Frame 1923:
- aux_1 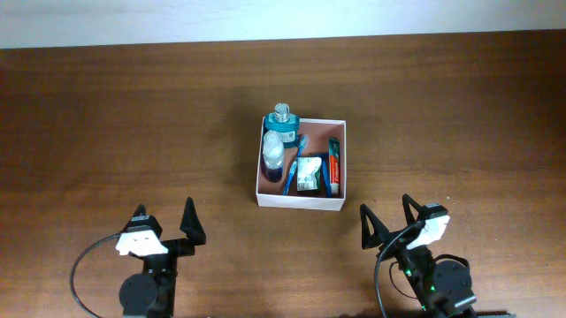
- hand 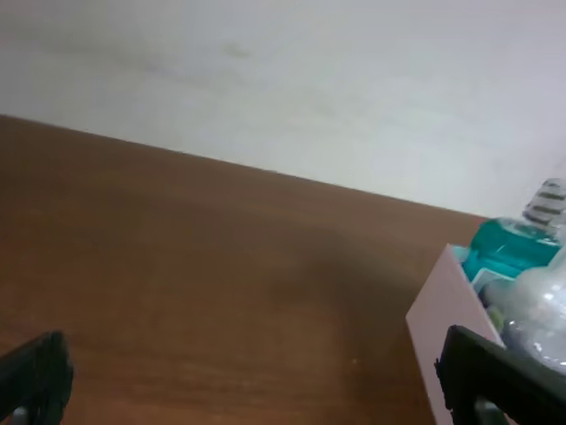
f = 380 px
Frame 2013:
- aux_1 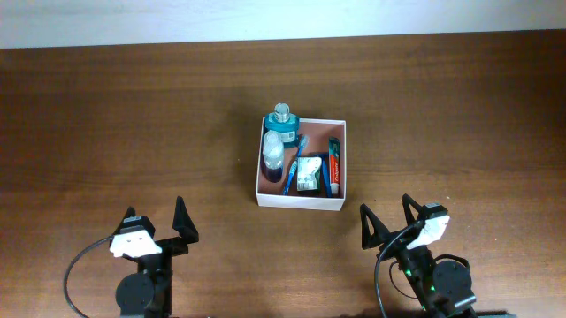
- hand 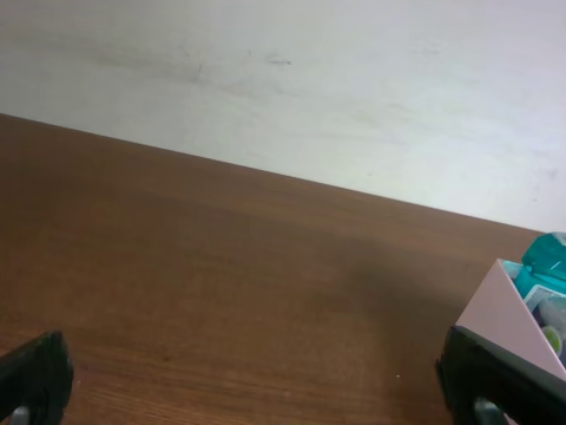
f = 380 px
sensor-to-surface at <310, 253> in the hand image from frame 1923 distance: 18 inches
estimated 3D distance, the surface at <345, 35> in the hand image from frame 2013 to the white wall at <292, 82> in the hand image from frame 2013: 4 inches
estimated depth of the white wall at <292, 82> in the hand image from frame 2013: 22 inches
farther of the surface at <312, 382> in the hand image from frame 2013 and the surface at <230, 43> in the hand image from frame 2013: the surface at <230, 43> in the hand image from frame 2013
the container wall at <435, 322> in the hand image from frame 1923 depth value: 13 inches
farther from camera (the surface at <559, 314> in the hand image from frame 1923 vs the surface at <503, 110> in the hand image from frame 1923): the surface at <503, 110> in the hand image from frame 1923
